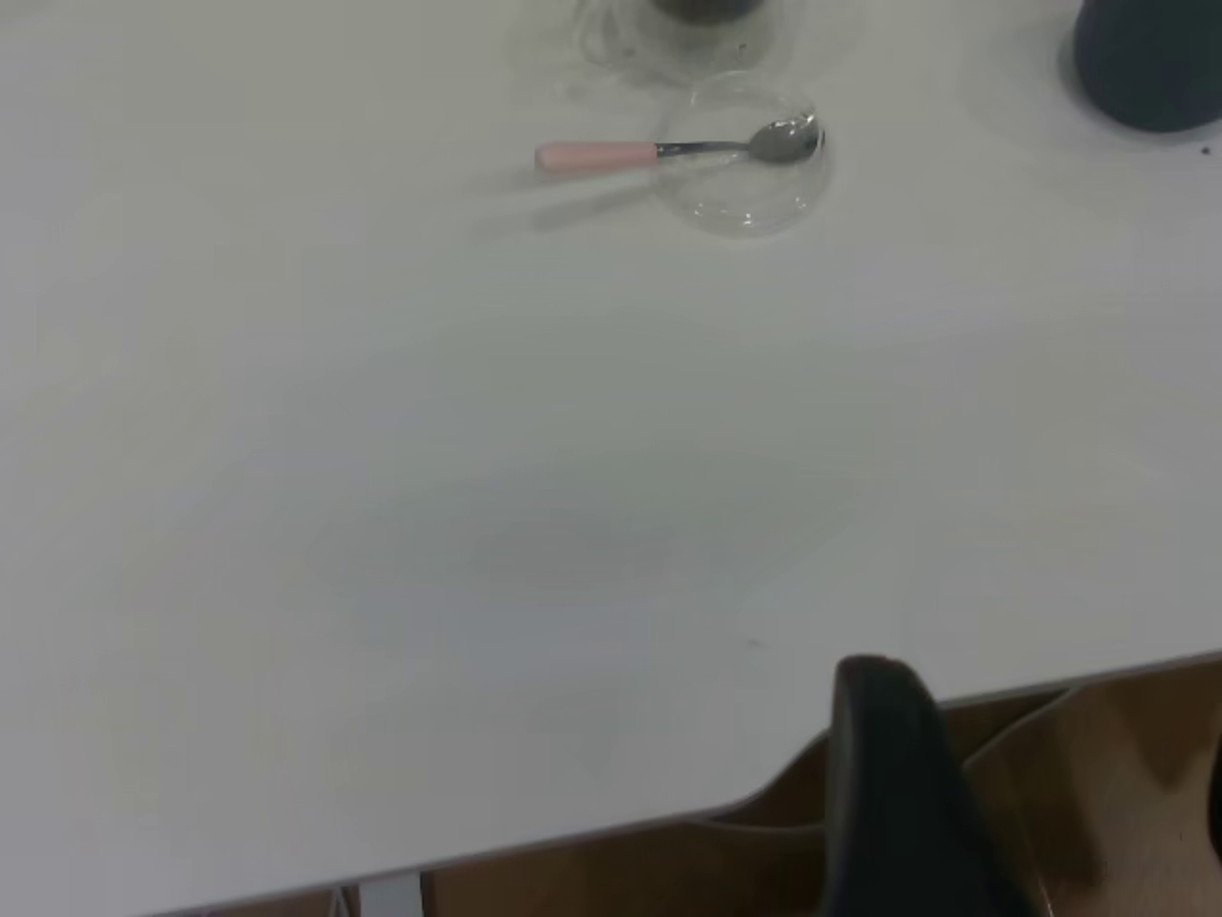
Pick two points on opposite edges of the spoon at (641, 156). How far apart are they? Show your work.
True size ≈ 14.1 cm
Edge pixels: (538, 168), (823, 135)
Apparent size = √((823 − 538)² + (168 − 135)²) = 287 px
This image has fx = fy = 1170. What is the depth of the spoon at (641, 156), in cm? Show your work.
Depth = focal length × true size ÷ apparent size = 1170 × 14.1 ÷ 287 = 57.5 cm
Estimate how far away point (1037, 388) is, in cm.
52.1
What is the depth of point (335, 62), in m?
0.60
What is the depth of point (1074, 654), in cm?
47.1
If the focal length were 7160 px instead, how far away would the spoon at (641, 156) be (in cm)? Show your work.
Depth = focal length × true size ÷ apparent size = 7160 × 14.1 ÷ 287 = 351.8 cm
